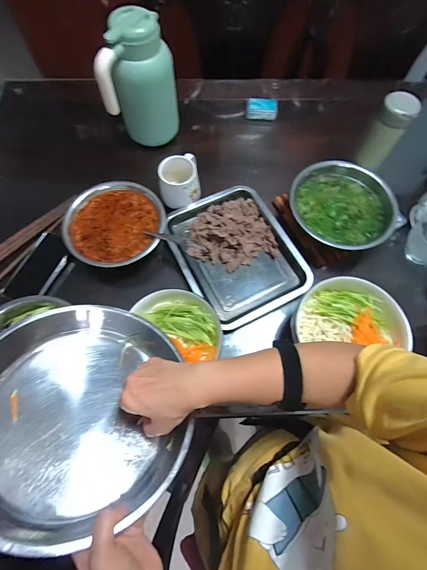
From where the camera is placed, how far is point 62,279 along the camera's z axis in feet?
2.06

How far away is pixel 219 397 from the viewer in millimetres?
336

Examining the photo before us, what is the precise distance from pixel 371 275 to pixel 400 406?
0.59 meters

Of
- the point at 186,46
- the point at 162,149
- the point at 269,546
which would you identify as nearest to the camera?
the point at 269,546

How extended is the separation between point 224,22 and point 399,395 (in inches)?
44.13

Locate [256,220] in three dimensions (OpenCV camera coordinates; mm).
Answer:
(99, -150, 677)

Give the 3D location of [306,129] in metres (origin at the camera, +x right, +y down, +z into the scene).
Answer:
(0.370, -0.621, 1.164)

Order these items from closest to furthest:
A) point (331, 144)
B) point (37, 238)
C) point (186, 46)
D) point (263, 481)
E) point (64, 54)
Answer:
1. point (263, 481)
2. point (37, 238)
3. point (186, 46)
4. point (331, 144)
5. point (64, 54)

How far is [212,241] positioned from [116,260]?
21.0 centimetres

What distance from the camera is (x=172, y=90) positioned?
685 mm

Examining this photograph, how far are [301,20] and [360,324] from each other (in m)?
0.99

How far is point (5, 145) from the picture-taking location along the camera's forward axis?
0.75 meters

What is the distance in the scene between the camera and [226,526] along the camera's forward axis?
0.40 meters

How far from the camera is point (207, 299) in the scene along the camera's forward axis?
1.988 feet

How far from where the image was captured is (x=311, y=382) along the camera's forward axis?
1.055 feet

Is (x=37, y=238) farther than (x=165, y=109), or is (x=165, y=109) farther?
(x=165, y=109)

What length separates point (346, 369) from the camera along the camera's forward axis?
30.8cm

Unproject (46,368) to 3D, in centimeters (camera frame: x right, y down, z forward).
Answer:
(-23.4, 11.7, 40.9)

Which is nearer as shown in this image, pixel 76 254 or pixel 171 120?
pixel 76 254

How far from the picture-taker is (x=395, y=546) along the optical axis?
0.617ft

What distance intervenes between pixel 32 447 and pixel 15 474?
0.098 ft

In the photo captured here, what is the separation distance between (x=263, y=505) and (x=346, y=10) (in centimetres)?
123.8
